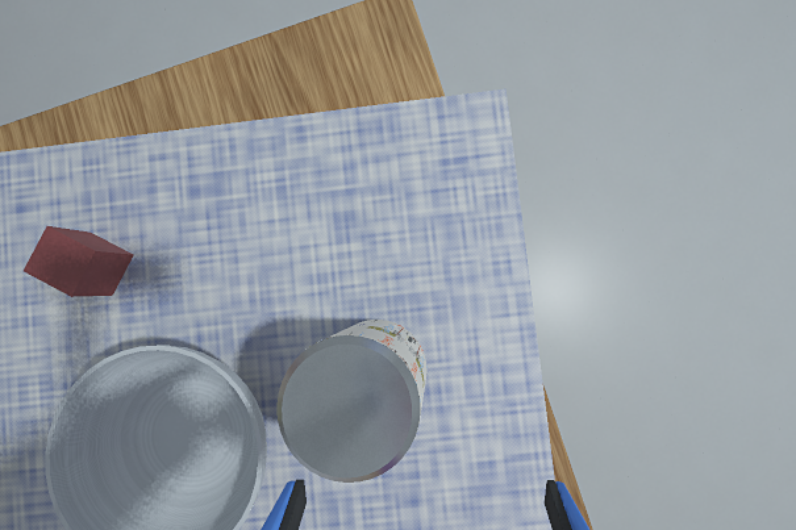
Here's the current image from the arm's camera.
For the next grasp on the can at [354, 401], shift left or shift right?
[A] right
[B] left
[B] left
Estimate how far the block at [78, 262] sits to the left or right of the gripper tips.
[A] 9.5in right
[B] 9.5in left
[B] 9.5in left
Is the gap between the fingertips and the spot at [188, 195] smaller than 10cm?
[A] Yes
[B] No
[B] No
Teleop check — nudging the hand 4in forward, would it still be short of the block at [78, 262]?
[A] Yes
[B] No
[A] Yes
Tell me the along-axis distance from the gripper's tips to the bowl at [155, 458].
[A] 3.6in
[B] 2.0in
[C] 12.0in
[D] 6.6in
[D] 6.6in
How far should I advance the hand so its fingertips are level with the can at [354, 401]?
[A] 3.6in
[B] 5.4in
[A] 3.6in
